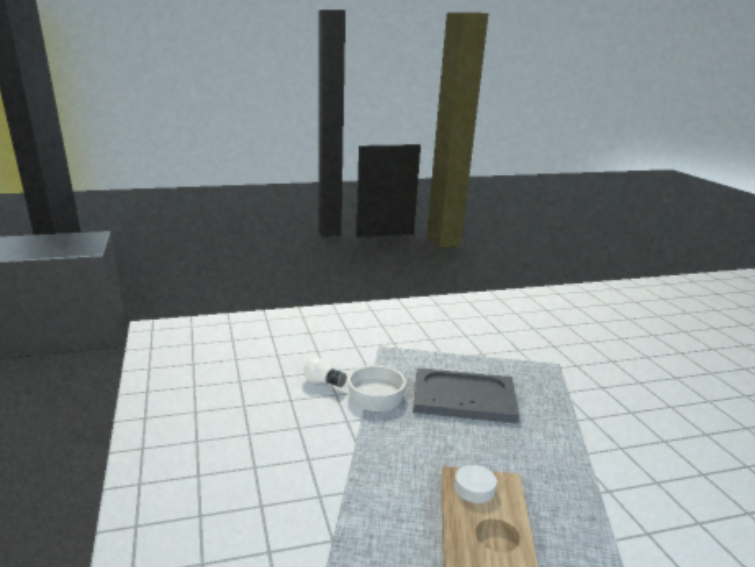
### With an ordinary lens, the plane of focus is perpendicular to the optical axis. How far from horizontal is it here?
67°

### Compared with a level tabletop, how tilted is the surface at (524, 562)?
0°

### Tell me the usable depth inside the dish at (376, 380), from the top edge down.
1.5 cm

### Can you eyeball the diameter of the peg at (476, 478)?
3.2 cm

